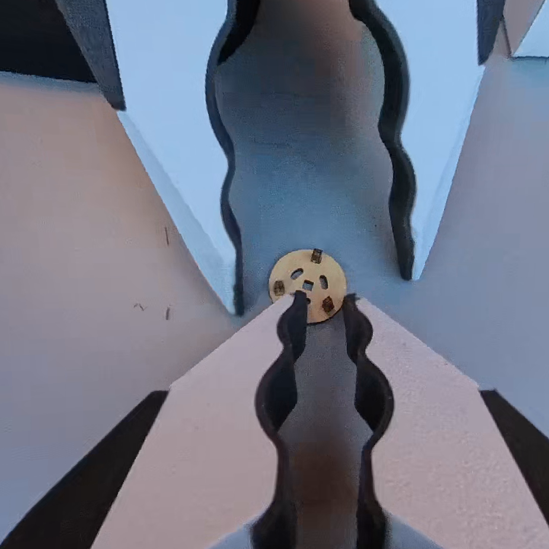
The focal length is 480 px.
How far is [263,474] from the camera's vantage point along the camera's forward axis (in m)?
0.074

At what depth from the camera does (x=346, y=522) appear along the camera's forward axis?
13.2 centimetres

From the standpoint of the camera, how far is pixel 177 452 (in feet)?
0.265

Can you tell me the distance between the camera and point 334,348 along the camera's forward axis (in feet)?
0.502

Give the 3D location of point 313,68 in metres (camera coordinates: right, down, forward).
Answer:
(0.017, -0.076, 0.195)

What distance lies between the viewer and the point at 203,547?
63 mm

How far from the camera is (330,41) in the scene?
20.0 centimetres

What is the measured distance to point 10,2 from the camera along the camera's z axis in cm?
18.0

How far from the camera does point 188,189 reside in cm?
12.8

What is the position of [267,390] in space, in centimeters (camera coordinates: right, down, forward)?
(-0.1, 2.4, 9.5)

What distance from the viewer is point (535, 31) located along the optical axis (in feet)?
0.605
